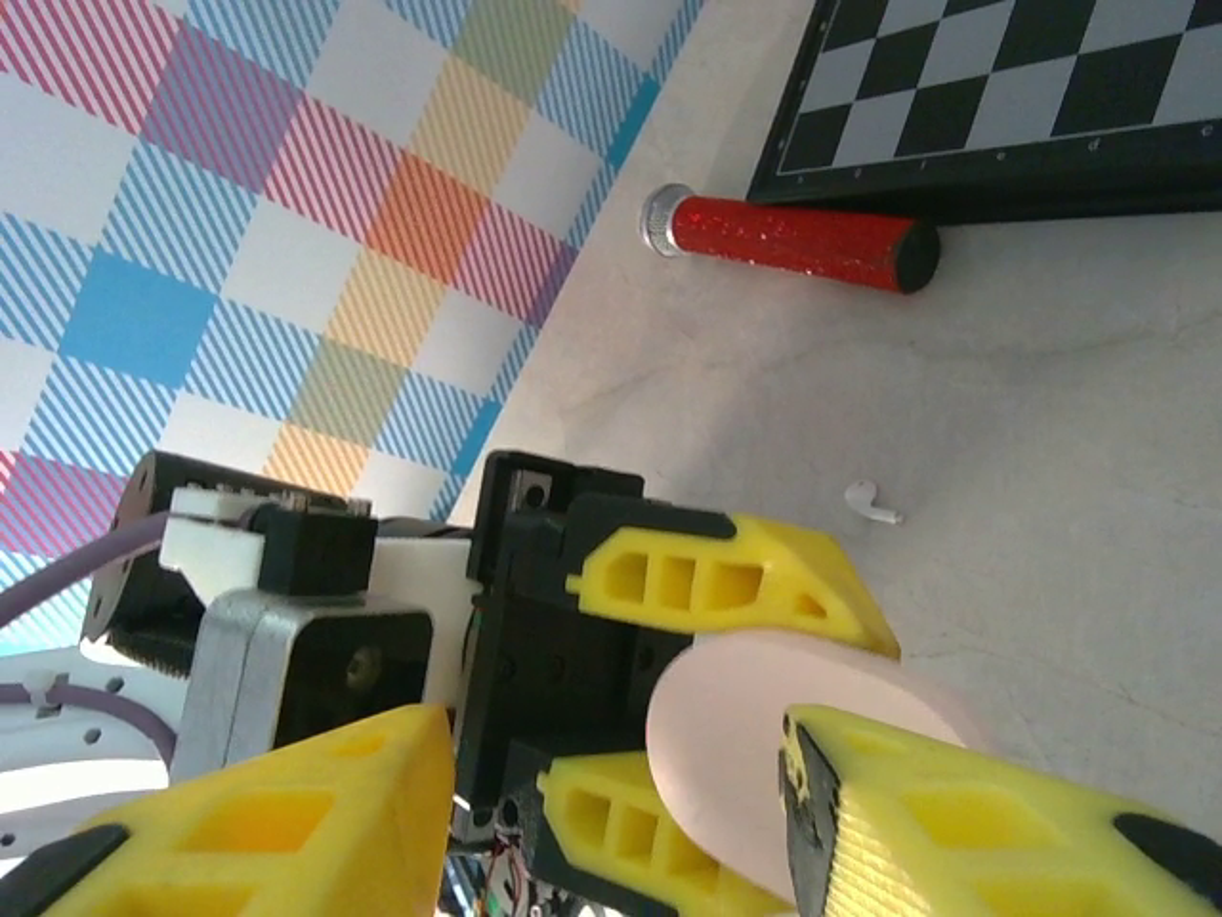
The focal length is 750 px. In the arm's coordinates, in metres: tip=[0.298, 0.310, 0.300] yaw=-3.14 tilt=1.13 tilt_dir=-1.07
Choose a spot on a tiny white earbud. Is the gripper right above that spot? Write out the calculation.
Tiny white earbud: pixel (860, 495)
Spot straight below the gripper: (1171, 797)
Error right in the image ≈ -0.096 m
Error up in the image ≈ 0.149 m
Image right, in the arm's axes = (cos(yaw), sin(yaw)) = (cos(-3.14), sin(-3.14)) = (-1.000, -0.002)
Image up, in the arm's axes = (-sin(yaw), cos(yaw)) = (0.002, -1.000)
Move = error right * image right + error up * image up = -0.096 * (-1.000, -0.002) + 0.149 * (0.002, -1.000) = (0.096, -0.149) m
Target = tip + move = (0.298, 0.310) + (0.096, -0.149) = (0.394, 0.161) m
Length of the move = sqrt(0.096^2 + (-0.149)^2) = 0.177 m
Lined up (within 0.02 m)? 0.177 >= 0.02, so no
